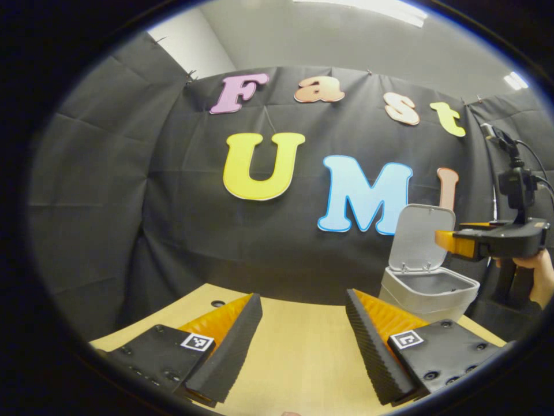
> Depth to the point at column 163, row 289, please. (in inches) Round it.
Around 33 inches.
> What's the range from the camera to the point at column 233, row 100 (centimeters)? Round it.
That's 83 centimeters.
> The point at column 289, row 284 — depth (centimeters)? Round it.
That's 72 centimeters.
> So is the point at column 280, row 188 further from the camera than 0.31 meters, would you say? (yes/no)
Yes.
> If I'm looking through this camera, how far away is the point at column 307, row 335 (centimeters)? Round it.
I'd say 46 centimeters.
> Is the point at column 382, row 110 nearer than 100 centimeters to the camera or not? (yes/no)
Yes.
